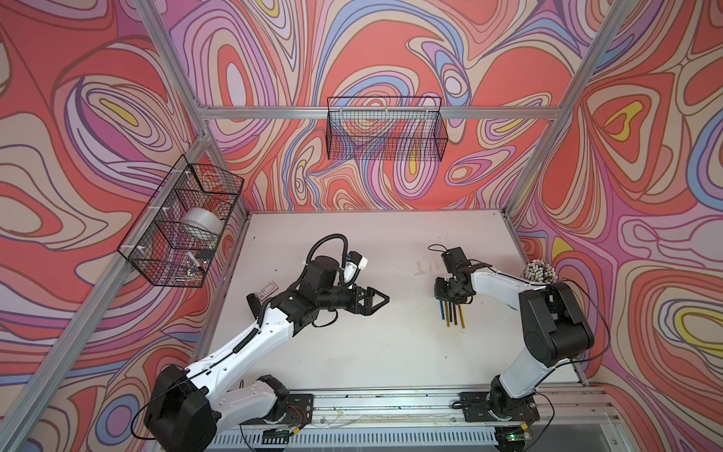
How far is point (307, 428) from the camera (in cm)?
72.6
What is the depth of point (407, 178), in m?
1.150
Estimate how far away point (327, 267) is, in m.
0.595
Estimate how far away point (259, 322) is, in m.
0.504
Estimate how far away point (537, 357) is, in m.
0.502
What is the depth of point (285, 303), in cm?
56.3
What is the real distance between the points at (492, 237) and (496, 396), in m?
0.645
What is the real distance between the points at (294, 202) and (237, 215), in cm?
25.7
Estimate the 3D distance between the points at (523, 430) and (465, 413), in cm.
14.7
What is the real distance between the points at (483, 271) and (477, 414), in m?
0.396
